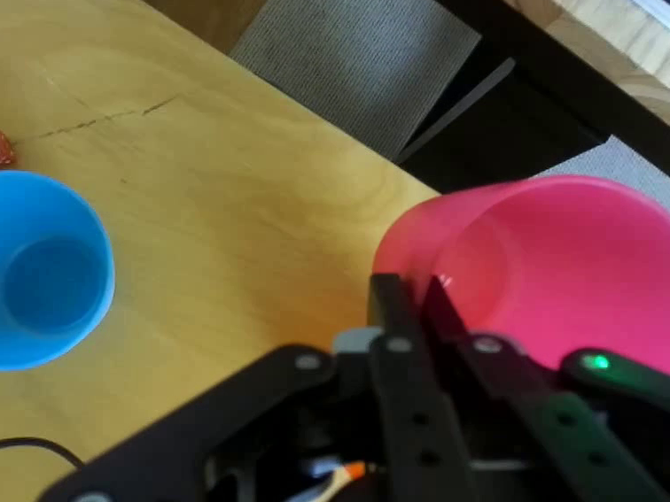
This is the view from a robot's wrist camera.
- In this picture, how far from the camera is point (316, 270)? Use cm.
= 34.6
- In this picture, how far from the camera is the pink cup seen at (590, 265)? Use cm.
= 21.1
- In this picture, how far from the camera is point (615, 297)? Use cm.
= 20.2
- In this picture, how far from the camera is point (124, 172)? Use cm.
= 33.2
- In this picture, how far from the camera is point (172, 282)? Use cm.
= 32.9
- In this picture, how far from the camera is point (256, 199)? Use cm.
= 34.5
